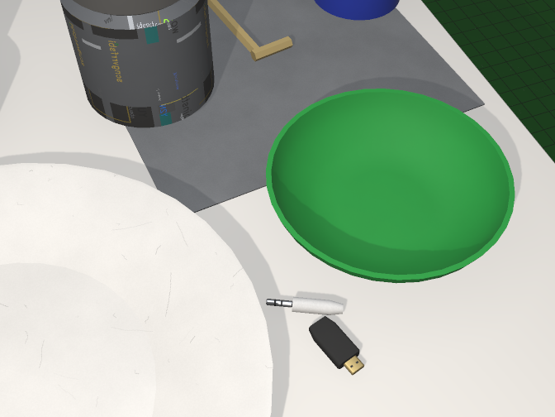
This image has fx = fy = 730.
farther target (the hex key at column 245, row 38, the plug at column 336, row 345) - The hex key.
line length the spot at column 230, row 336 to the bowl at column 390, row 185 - 13.9 centimeters.
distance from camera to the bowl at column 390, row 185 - 43.4 centimeters.
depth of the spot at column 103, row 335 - 37.5 centimeters.
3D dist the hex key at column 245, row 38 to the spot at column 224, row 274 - 20.2 centimeters.
